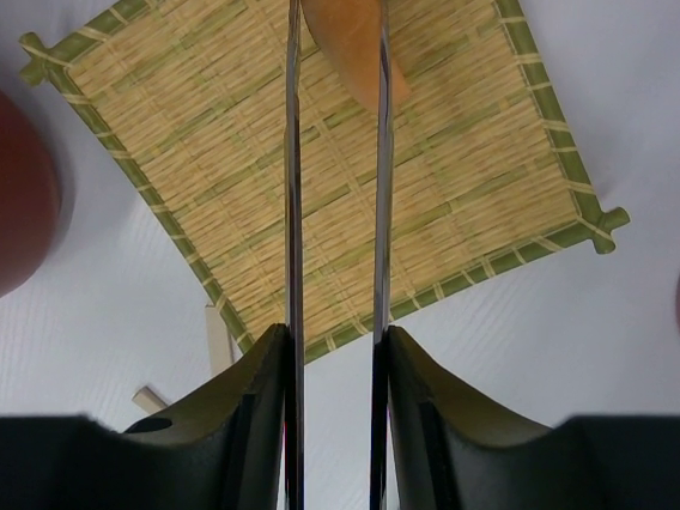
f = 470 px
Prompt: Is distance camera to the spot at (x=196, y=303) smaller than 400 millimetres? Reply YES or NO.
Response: YES

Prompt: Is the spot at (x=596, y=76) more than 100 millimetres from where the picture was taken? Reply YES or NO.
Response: YES

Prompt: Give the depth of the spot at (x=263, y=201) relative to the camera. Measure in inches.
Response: Estimated at 10.2 inches.

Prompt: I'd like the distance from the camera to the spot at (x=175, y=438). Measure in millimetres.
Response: 61 millimetres from the camera.

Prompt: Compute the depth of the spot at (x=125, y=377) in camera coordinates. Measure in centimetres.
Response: Around 31.6 centimetres.

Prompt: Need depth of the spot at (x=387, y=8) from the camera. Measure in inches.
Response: 8.5 inches, roughly.

